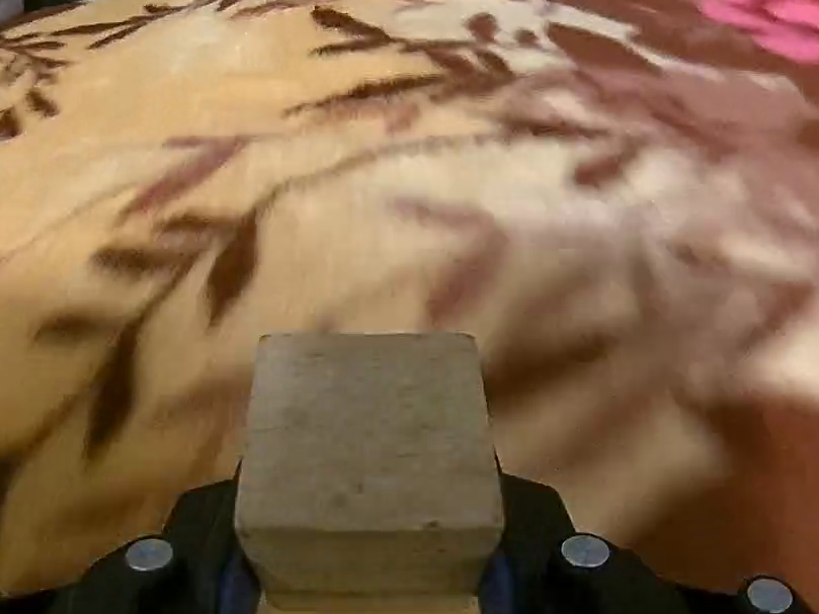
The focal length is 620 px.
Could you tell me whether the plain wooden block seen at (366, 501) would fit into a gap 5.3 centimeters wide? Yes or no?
yes
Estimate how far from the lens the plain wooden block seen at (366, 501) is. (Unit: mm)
approximately 85 millimeters
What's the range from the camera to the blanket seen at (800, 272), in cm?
approximately 19 centimeters
